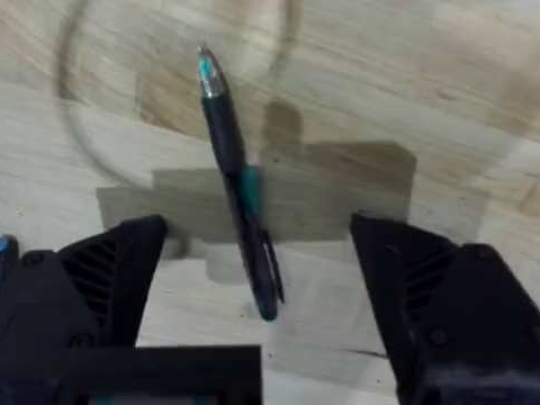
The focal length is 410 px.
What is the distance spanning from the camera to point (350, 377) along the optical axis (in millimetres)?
267

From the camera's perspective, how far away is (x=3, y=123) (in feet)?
0.58

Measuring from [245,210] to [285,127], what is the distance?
1.71 inches

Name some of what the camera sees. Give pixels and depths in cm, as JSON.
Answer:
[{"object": "greenish pen", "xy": [235, 185], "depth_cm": 18.9}]

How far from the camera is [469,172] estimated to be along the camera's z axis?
19.8 centimetres

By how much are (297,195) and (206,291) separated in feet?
0.26

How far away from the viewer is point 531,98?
0.18m

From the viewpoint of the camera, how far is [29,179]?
0.626 ft

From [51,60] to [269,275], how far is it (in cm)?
14.0

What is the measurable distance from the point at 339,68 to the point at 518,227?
0.13 m

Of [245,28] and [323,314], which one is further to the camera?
[323,314]

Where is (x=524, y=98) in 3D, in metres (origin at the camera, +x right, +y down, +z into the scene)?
(0.110, -0.045, 0.180)

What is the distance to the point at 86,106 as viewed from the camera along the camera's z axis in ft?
0.57

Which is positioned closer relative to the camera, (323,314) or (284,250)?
(284,250)

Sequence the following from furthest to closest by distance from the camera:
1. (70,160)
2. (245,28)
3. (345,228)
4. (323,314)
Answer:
1. (323,314)
2. (345,228)
3. (70,160)
4. (245,28)

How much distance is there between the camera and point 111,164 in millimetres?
189

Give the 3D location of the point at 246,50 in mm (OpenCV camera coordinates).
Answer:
(-9, -62, 166)

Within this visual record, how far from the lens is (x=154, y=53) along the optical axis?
16.5 cm
